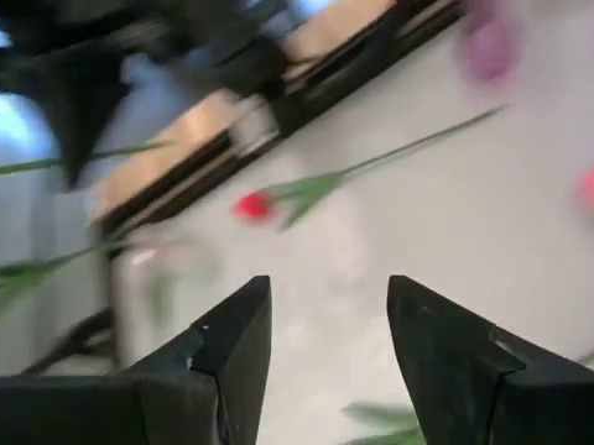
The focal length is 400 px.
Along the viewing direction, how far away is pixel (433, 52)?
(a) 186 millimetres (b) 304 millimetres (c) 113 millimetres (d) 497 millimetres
d
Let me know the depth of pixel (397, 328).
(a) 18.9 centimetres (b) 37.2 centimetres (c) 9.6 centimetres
c
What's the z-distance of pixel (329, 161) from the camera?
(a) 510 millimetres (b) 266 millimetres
a
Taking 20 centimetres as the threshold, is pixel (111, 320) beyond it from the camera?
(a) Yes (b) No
a
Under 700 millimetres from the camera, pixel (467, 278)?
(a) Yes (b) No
a
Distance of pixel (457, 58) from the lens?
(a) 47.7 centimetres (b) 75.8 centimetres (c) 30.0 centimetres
a
